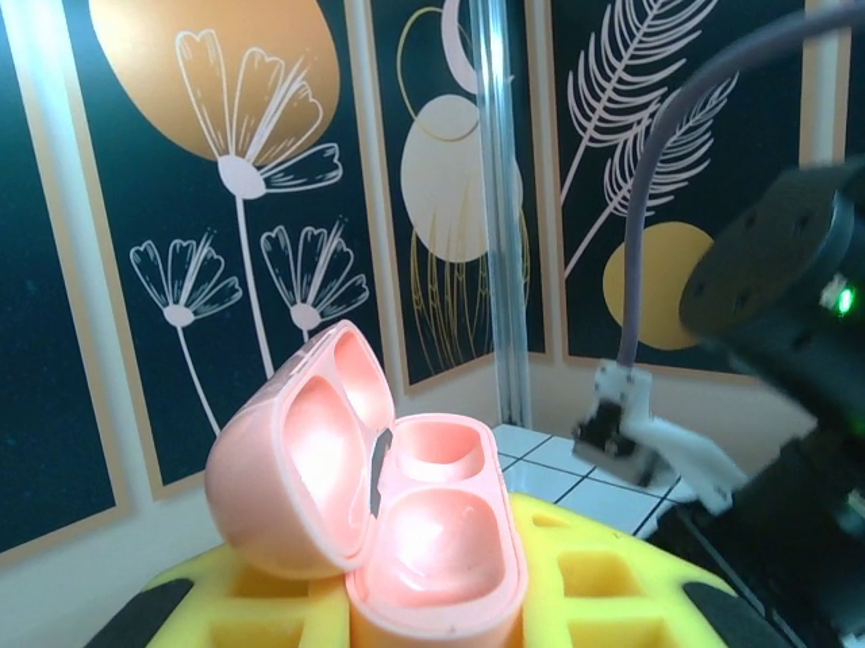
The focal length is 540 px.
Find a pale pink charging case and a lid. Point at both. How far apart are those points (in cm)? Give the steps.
Pale pink charging case: pixel (437, 574), depth ≈ 6.8 cm
Lid: pixel (289, 471), depth ≈ 5.6 cm
Difference across the image ≈ 2.3 cm
Depth difference = 6.8 − 5.6 = 1.2 cm
Total distance = √(difference across the image² + depth difference²) = √(2.3² + 1.2²) = 2.6 cm
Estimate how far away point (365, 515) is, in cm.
7.1
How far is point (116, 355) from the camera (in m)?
0.489
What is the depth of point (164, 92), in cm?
50.4
